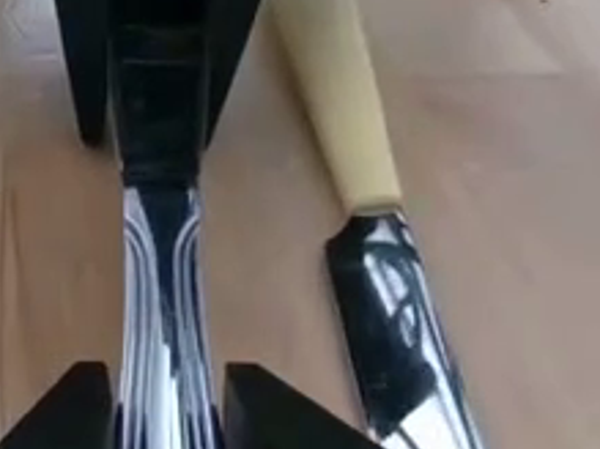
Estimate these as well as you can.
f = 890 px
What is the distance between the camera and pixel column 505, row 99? Pixel column 505, row 99 sits about 21.7 cm away.
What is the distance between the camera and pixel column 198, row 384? Pixel column 198, row 384 sits about 13.6 cm away.
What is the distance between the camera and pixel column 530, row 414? Pixel column 530, row 414 sits about 14.9 cm away.
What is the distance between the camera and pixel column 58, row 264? Pixel column 58, row 264 sits about 14.9 cm away.
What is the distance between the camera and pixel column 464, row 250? Pixel column 464, row 250 sits about 17.5 cm away.
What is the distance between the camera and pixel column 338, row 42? Pixel column 338, row 42 sits about 20.6 cm away.
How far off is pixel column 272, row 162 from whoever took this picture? Maybe 18.3 cm.
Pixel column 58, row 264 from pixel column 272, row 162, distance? Close to 5.2 cm.
